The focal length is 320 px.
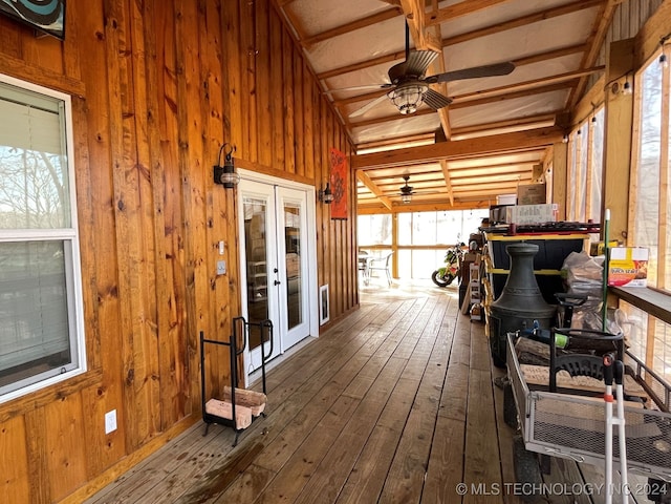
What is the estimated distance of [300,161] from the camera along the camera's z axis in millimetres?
4223

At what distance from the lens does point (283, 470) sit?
6.53ft

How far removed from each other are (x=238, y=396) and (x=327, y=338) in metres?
1.99

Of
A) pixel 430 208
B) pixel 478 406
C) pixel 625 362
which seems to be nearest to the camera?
pixel 625 362

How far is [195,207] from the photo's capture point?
8.38 ft

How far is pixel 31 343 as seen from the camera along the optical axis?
168 centimetres

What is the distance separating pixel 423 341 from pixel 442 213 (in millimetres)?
7036

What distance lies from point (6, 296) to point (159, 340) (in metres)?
0.87

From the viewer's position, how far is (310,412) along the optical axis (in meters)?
2.64

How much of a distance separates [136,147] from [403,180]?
750 cm

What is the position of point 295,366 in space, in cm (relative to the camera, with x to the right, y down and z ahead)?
(-45, 128, 356)

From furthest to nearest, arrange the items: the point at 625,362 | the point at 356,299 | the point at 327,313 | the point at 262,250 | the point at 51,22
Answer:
the point at 356,299
the point at 327,313
the point at 262,250
the point at 625,362
the point at 51,22

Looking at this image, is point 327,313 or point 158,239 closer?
point 158,239

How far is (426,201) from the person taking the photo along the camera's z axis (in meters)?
10.4

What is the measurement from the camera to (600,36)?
359 cm

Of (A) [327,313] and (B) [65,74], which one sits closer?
(B) [65,74]

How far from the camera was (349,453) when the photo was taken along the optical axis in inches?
84.1

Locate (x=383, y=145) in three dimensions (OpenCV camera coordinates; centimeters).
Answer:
(96, -213, 642)

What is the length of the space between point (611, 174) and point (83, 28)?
4262 millimetres

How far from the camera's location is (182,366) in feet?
7.93

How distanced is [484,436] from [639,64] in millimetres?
3353

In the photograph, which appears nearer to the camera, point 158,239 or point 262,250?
point 158,239

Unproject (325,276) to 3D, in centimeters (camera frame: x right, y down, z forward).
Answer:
(-15, 38, 491)
